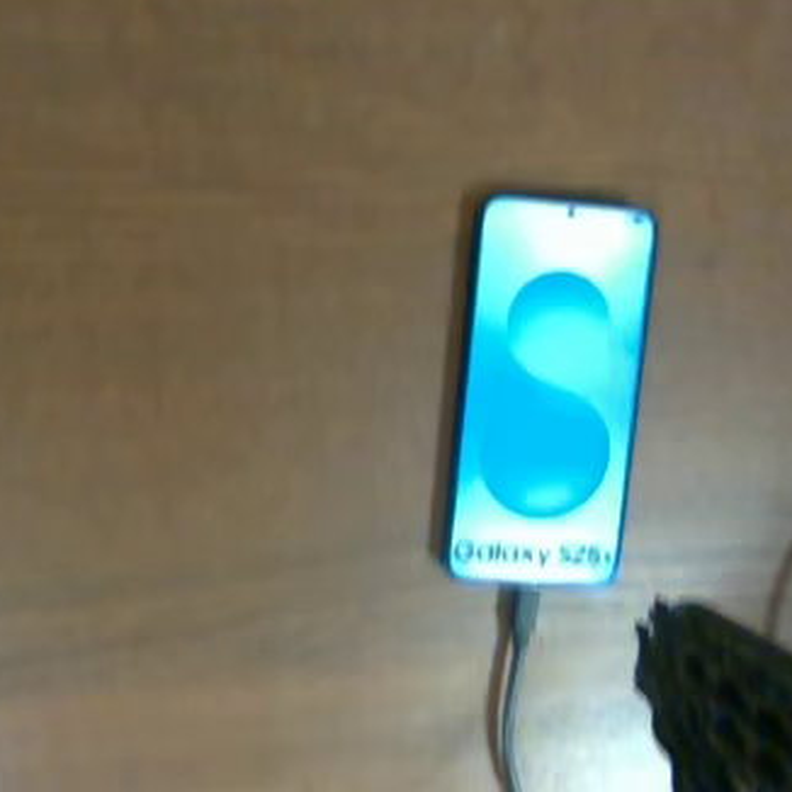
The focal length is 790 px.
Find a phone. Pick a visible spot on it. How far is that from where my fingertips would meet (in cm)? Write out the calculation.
Where the fingertips would meet: at (287, 635), depth ≈ 9.5 cm
Phone: at (555, 321), depth ≈ 32.5 cm
Ahead = object depth − fingertip depth = 32.5 − 9.5 = 23.0 cm
Right of the fingertips ≈ 10.8 cm
Down from the fingertips ≈ -4.8 cm
Total distance = √(ahead² + right² + down²) = √(23.0² + 10.8² + (-4.8)²) = 25.9 cm
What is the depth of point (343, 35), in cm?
31.6
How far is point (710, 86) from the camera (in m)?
0.335
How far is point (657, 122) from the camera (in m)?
0.333
